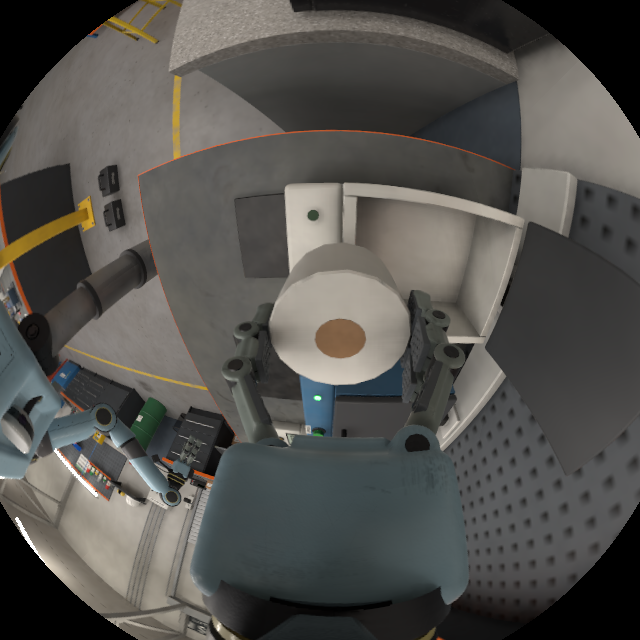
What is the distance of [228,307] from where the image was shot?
1.412ft

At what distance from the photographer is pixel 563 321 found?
11.3 cm

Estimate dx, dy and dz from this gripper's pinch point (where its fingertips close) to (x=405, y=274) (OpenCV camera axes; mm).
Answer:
(108, -64, 149)

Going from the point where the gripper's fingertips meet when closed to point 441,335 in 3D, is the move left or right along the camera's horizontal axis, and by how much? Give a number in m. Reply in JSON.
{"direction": "right", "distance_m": 0.045}

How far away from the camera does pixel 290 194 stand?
19.7 cm

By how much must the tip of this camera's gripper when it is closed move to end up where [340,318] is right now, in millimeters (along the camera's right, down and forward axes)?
(-3, 0, -28)

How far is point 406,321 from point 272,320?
0.243 ft

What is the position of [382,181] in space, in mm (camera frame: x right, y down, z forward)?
(93, -205, 275)

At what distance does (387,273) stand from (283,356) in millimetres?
82

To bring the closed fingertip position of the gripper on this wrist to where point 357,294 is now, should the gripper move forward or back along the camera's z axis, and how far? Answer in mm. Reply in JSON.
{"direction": "back", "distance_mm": 36}

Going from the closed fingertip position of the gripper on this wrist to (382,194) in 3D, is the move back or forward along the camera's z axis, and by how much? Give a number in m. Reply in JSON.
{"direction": "forward", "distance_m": 0.019}

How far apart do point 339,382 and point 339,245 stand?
9.2 cm

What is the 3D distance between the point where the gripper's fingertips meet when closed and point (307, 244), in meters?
0.118

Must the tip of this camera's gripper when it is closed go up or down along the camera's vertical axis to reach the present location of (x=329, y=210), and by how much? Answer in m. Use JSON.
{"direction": "up", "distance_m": 0.110}

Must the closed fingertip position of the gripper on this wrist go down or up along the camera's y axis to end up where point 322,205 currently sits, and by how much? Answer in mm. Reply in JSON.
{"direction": "up", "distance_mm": 114}

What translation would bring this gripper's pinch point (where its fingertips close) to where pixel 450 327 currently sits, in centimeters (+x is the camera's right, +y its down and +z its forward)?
(15.7, 1.0, 11.0)

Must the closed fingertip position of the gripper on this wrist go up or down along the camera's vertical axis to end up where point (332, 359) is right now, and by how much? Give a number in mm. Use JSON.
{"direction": "down", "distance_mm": 25}

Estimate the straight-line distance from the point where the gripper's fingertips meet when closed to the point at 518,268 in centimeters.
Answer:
20.9

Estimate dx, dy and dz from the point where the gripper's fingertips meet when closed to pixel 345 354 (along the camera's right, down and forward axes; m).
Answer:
(0.002, 0.021, -0.014)

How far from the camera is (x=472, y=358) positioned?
0.366 metres
